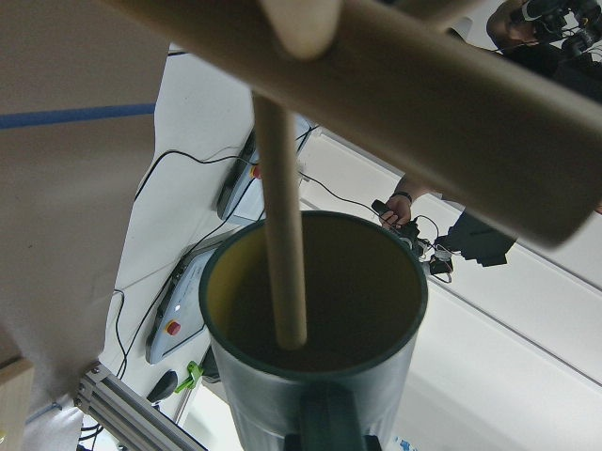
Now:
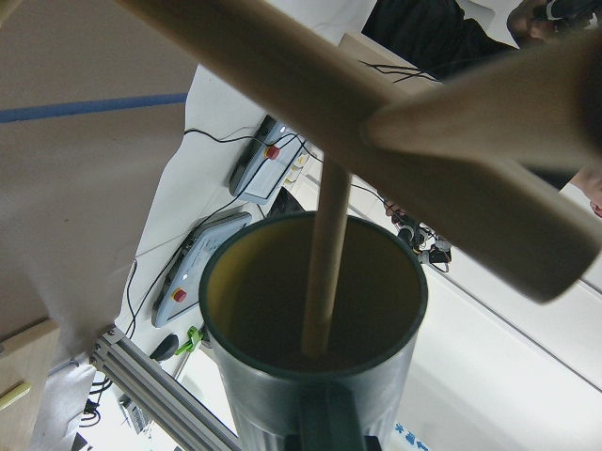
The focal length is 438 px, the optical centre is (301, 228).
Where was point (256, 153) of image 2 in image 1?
[242, 173]
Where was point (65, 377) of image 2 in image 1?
[48, 423]
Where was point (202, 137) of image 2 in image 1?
[183, 159]
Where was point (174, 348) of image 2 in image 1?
[173, 385]
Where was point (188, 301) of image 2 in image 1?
[183, 333]
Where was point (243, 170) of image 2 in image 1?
[230, 192]
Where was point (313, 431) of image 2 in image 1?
on the gripper
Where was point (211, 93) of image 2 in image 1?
[188, 112]
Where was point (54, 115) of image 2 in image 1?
[2, 126]
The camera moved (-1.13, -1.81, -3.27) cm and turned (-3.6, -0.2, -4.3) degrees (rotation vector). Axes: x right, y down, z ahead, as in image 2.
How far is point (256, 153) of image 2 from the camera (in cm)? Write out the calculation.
Match in image 1: (242, 173)
Lens distortion: small
Without the rotation = (242, 173) rotated by (3.6, 0.2, 4.3) degrees = (248, 141)
Disparity in y = 141 - 153 = -12 px
Pixels from centre = 141 - 228 = -87 px
Depth = (focal length * move down - pixels from centre * move ahead) / disparity = (438 * (-1.81) - (-87) * (-3.27)) / (-12) = (-792.78 - 284.49) / (-12) = -1077.27 / (-12) = 89.8 cm
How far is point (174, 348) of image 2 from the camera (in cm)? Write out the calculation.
Match in image 1: (173, 385)
Lens distortion: small
Without the rotation = (173, 385) rotated by (3.6, 0.2, 4.3) degrees = (167, 345)
Disparity in x = 167 - 174 = -7 px, too small to triangulate
Depth: about 126.4 cm
